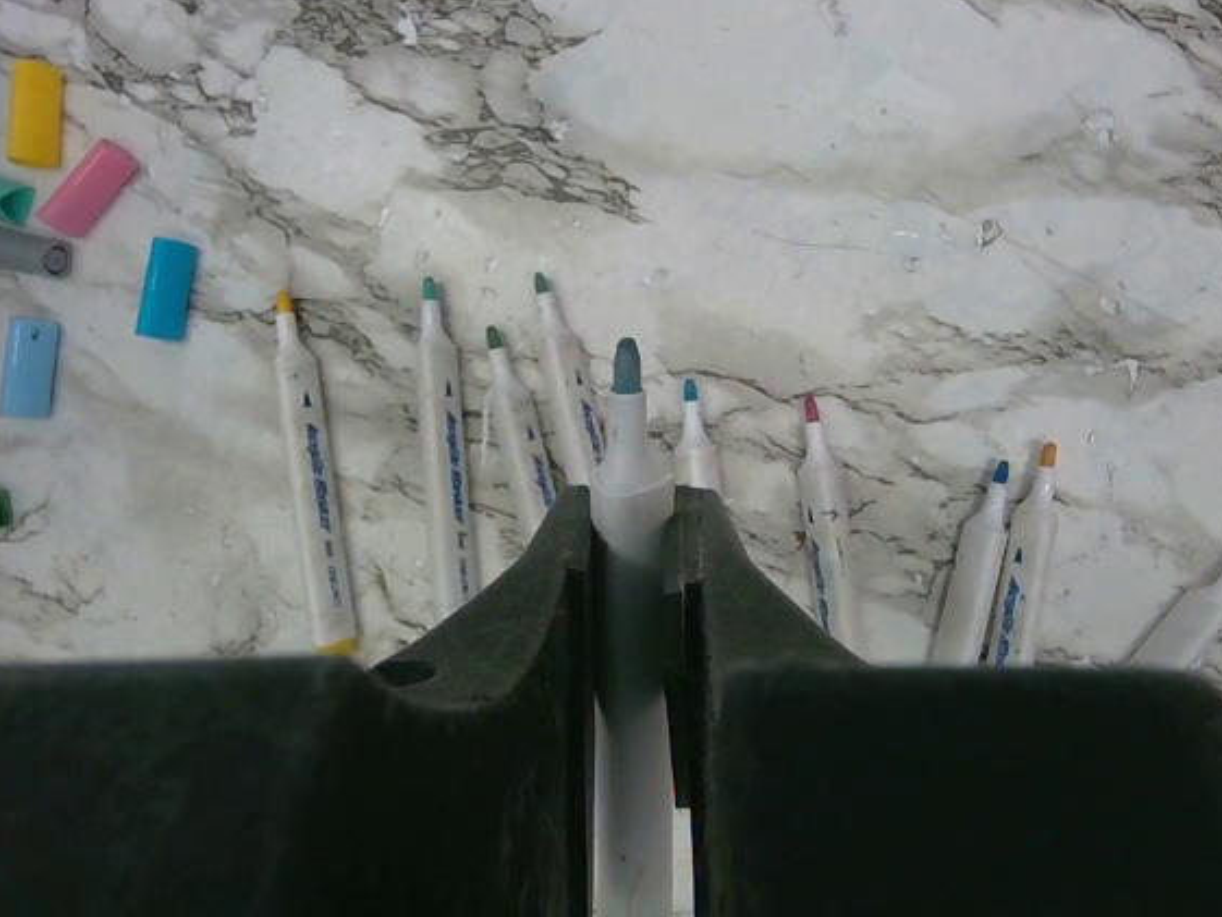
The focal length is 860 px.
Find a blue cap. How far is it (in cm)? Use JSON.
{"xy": [170, 269], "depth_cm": 25.5}
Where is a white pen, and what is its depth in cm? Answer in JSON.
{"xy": [297, 371], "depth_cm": 25.3}
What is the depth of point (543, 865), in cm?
6.8
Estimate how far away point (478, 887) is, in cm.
5.7
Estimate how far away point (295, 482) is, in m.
0.25
